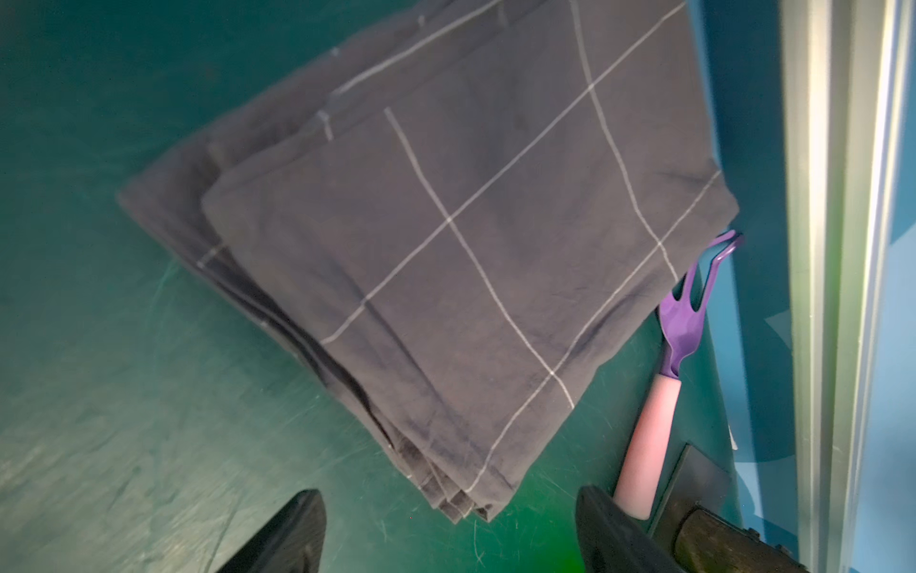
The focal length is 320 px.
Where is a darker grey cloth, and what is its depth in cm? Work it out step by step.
Location: (456, 204)
Edges: (341, 46), (634, 329)
Size in the image = sqrt((634 - 341)^2 + (329 - 46)^2) = 407 px
Actual size: about 18.1 cm
Distance from the camera = focal length * actual size / size in the image = 320 * 18.1 / 407 = 14.2 cm
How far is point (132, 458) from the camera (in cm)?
10.1
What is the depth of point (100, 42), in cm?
8.3
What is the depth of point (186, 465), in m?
0.108
